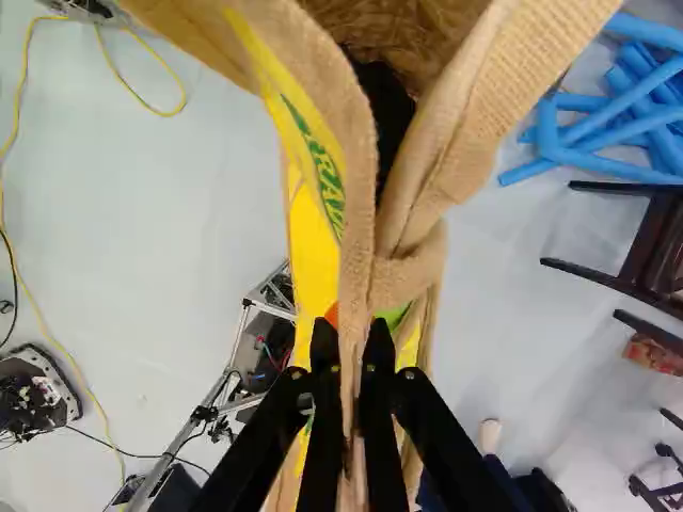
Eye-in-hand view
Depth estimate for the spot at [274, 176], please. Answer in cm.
about 110.6 cm
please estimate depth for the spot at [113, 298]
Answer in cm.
about 129.8 cm
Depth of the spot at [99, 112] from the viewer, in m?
about 1.058 m
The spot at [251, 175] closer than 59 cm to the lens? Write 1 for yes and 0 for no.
0
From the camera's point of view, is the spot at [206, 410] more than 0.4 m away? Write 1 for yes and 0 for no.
1
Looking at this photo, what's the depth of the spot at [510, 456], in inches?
about 58.5 in
